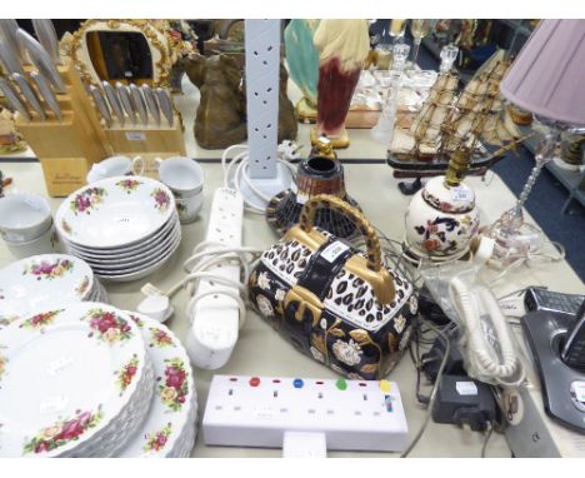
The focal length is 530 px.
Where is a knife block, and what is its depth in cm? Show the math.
Position in the image: (66, 137)
Opposite edges: (63, 195), (69, 59)
Span in the image = √((69 − 63)² + (195 − 59)²) = 136 px
Physical span ≈ 25.6 cm
Depth = focal length × physical span ÷ span in the image = 530 × 25.6 ÷ 136 = 99.8 cm
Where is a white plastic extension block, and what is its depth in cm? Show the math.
Position in the image: (305, 413)
Opposite edges: (205, 408), (405, 418)
Span in the image = √((405 − 205)² + (418 − 408)²) = 200 px
Physical span ≈ 25.6 cm
Depth = focal length × physical span ÷ span in the image = 530 × 25.6 ÷ 200 = 67.8 cm
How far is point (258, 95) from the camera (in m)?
0.942
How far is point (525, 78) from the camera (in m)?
0.731
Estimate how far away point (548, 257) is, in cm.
95.0
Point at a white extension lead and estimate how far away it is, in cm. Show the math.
Position in the image: (213, 284)
Opposite edges: (199, 367), (231, 189)
Span in the image = √((231 − 199)² + (367 − 189)²) = 181 px
Physical span ≈ 26.2 cm
Depth = focal length × physical span ÷ span in the image = 530 × 26.2 ÷ 181 = 76.7 cm
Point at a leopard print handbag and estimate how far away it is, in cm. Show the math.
Position in the image: (335, 295)
Opposite edges: (283, 238), (395, 363)
Span in the image = √((395 − 283)² + (363 − 238)²) = 168 px
Physical span ≈ 23.0 cm
Depth = focal length × physical span ÷ span in the image = 530 × 23.0 ÷ 168 = 72.6 cm
